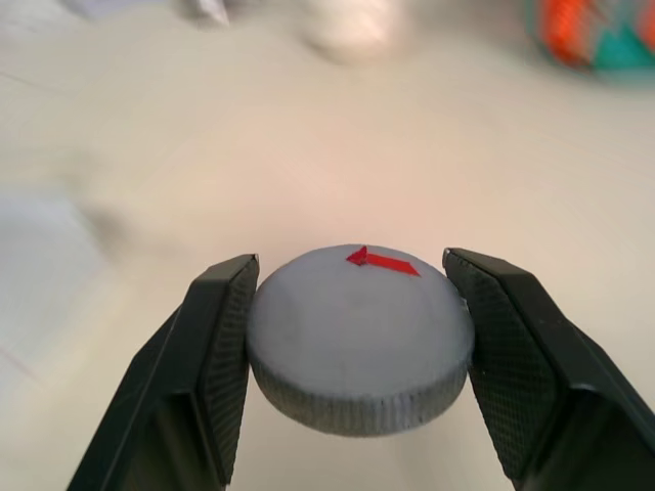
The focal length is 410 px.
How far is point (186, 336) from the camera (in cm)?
6.5
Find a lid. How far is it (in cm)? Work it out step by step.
Location: (357, 338)
Endpoints: (247, 340), (474, 340)
Size in pixels = 474 - 247 = 227 px
Physical size ≈ 4.4 cm
Depth = focal length × physical size / size in pixels = 410 × 4.4 / 227 = 7.9 cm
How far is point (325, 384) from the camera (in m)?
0.067
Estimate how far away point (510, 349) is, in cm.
6.8
